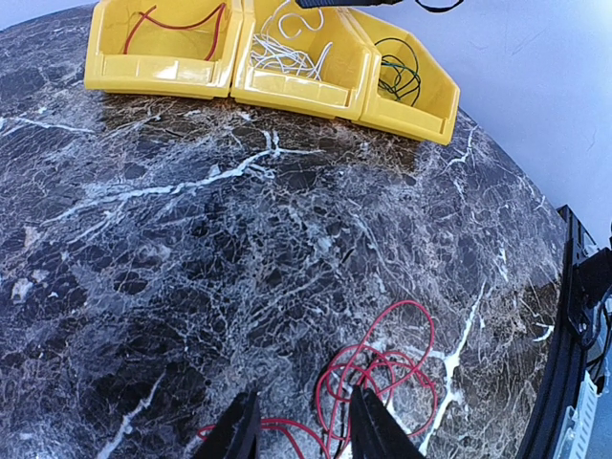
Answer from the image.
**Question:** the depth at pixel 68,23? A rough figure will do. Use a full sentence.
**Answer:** The distance from the camera to pixel 68,23 comes out to 11 in.

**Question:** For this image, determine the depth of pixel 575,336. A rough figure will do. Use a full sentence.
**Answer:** The camera is separated from pixel 575,336 by 11 in.

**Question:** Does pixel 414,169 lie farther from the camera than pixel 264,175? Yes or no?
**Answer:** yes

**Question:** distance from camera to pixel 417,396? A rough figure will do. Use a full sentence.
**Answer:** By my estimate, pixel 417,396 is 8 in from the camera.

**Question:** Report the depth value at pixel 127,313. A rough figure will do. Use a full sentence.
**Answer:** By my estimate, pixel 127,313 is 6 in from the camera.

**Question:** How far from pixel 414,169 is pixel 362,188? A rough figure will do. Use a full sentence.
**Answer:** The distance from pixel 362,188 to pixel 414,169 is 3 in.

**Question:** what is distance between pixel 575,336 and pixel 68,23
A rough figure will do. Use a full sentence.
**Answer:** Pixel 575,336 and pixel 68,23 sit about 29 in from each other.

